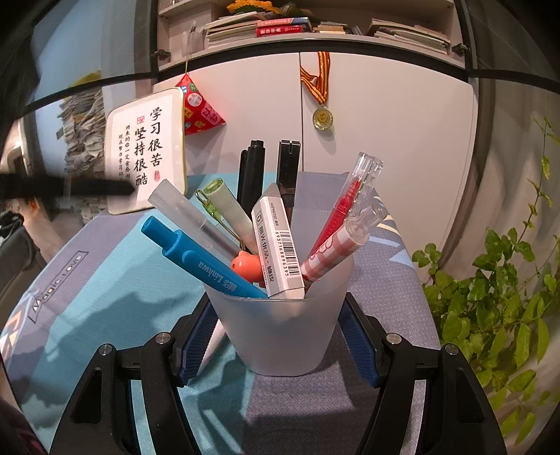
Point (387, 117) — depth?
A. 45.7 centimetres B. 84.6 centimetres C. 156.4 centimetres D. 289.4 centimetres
A
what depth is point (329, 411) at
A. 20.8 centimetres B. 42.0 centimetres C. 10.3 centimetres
C
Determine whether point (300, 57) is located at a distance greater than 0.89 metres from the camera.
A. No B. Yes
A
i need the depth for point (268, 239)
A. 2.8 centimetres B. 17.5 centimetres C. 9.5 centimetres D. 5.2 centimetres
C
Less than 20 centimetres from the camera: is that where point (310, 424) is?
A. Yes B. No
A
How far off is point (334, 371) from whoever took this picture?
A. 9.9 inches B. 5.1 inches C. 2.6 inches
B
